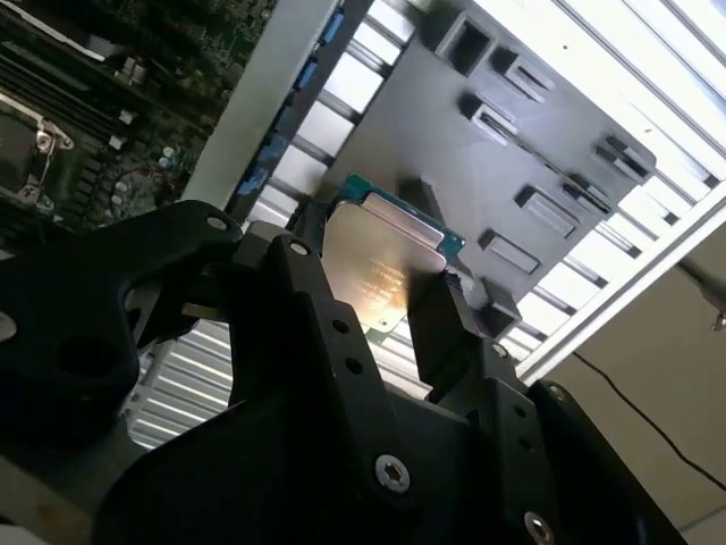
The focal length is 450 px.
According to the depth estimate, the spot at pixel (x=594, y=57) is 32.4 centimetres from the camera.
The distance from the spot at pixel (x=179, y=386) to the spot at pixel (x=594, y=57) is 48.8 centimetres.
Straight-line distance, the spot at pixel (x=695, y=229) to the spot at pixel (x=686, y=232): 0.7 centimetres.
